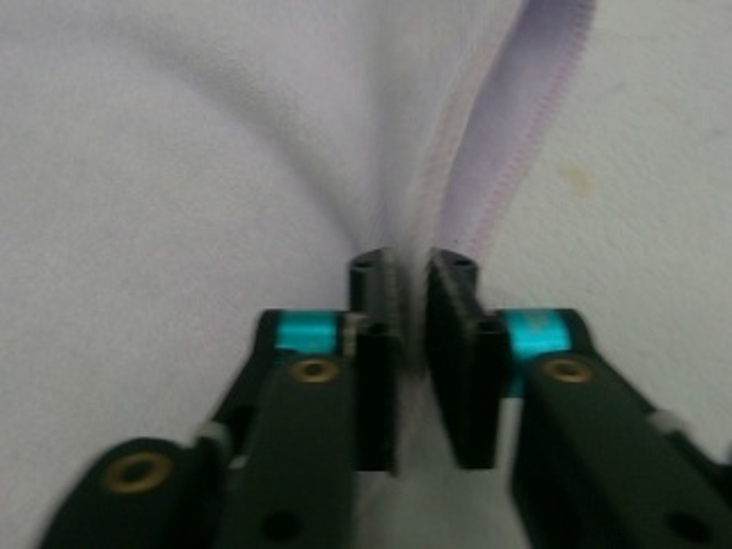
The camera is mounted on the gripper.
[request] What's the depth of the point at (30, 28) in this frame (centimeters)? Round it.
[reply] 19
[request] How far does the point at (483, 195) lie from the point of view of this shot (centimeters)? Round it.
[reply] 12
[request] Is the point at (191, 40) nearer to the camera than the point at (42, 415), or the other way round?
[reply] point at (42, 415)
